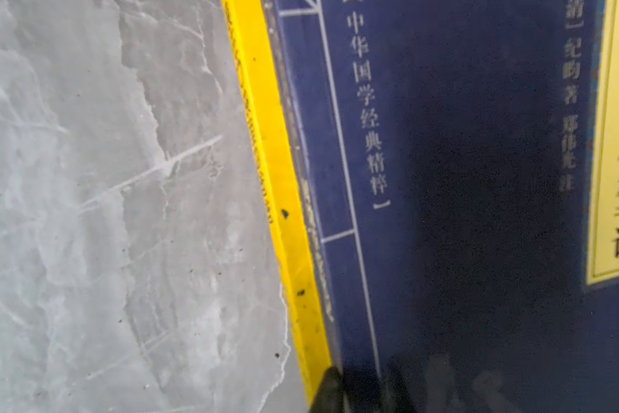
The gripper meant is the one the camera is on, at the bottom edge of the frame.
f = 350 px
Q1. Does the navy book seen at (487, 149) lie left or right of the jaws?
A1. Right

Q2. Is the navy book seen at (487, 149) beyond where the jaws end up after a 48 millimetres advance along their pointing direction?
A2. No

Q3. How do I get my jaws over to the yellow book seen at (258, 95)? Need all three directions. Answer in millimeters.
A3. Left by 25 millimetres, up by 66 millimetres, forward by 29 millimetres

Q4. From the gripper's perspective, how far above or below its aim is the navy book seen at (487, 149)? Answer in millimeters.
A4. Up by 53 millimetres

